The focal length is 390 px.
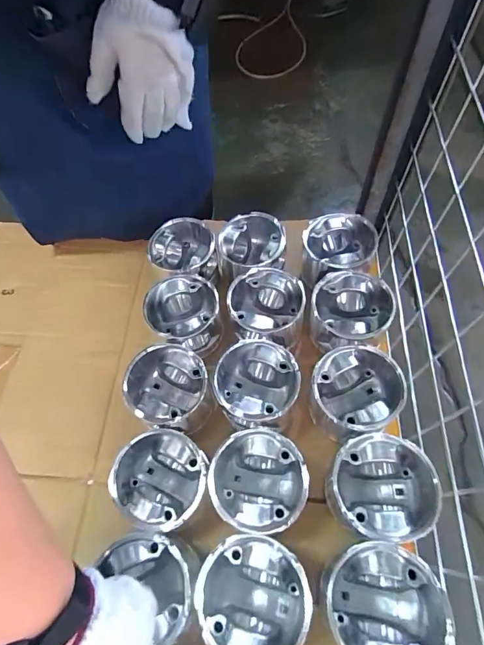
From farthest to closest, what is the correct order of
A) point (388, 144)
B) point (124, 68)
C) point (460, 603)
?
point (388, 144) → point (124, 68) → point (460, 603)

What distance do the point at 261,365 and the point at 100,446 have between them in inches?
9.04

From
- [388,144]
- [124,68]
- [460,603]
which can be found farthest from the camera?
[388,144]

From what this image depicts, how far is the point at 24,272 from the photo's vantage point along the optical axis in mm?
615

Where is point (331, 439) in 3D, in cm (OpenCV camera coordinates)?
(10.5, 13.6, 47.2)

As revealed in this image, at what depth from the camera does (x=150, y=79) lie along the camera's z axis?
0.424 metres

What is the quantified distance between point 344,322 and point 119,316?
33.1cm

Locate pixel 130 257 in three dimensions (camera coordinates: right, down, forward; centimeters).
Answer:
(-18.2, -10.6, 62.9)

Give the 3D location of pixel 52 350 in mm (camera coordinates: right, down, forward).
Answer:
(-272, 39, 556)

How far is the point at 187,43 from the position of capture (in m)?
0.417

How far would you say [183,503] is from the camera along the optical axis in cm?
42.8

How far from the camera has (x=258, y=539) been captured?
0.367m

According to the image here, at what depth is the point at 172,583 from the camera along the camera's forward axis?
0.390 m

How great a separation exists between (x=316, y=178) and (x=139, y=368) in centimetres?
89.2

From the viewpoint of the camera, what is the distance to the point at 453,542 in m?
0.345

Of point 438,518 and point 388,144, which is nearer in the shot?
point 438,518

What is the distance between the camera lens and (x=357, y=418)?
419 millimetres

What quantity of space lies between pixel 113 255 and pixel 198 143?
0.752ft

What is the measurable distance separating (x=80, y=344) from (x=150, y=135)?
0.306 metres

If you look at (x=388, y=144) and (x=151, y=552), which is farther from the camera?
(x=388, y=144)

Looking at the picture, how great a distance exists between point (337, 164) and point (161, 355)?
92.4 centimetres

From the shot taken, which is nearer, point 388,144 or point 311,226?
point 388,144

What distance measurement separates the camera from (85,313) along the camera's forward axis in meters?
0.594
